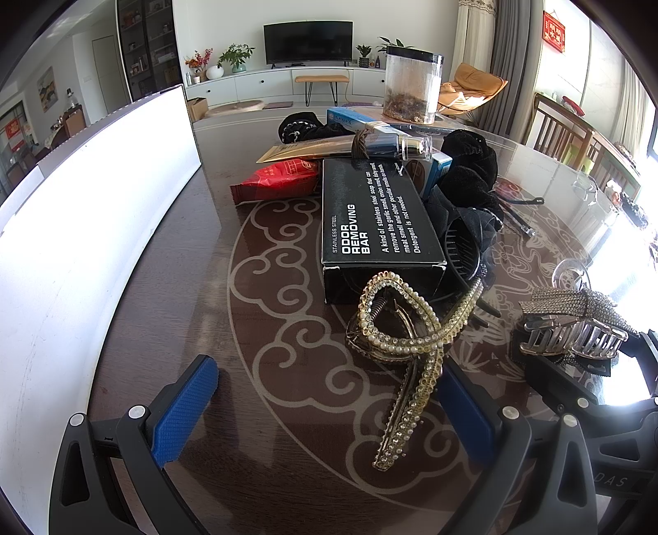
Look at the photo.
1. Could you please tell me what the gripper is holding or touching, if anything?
It doesn't appear to be gripping anything, though a beaded, looped hair accessory is near its right finger.
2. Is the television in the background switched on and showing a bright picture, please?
No, its screen is dark.
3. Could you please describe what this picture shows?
A wide-angle view from a gripper shows a glossy dark table with a swirling pattern, cluttered with small items, in a bright room with a television in the background.
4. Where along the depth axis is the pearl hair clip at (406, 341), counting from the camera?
~9.4 cm.
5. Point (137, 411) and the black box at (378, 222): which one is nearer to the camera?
Point (137, 411).
